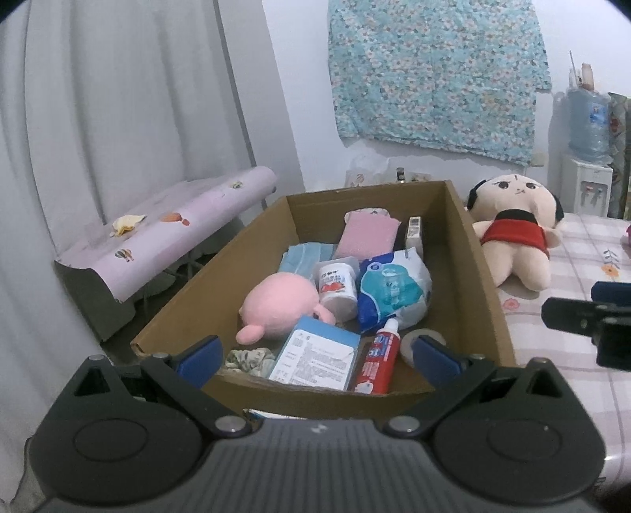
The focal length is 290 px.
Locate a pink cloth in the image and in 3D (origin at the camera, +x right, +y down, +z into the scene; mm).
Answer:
(366,236), at (73, -51, 430)

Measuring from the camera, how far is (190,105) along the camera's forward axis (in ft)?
3.922

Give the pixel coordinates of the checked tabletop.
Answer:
[572, 354]

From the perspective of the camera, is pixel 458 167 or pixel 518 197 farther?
pixel 458 167

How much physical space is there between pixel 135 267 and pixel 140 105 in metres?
0.882

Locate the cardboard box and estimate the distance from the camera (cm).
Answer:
(485, 276), 19.4 cm

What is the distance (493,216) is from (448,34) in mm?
1567

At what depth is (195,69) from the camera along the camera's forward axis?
1155 millimetres

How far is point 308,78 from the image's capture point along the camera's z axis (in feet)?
4.543

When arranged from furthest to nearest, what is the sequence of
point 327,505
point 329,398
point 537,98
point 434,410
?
point 537,98 → point 329,398 → point 434,410 → point 327,505

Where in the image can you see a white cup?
[337, 288]

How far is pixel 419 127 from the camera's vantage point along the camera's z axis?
1.521 m

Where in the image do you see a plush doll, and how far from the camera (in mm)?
(513, 236), 300 mm

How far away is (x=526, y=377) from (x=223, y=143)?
5.104 feet

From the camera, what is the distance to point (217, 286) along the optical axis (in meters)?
0.325

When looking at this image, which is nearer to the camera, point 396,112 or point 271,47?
point 271,47

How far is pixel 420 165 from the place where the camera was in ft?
5.405

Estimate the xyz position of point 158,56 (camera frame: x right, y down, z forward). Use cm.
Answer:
(-74.6, -102.0, 100.4)

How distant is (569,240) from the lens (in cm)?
35.3

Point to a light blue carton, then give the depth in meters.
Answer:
[316,359], 0.271 meters

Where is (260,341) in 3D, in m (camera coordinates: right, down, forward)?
(-0.060, 0.076, 0.316)

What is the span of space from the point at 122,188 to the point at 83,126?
0.338 meters

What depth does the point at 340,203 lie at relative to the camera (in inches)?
19.32
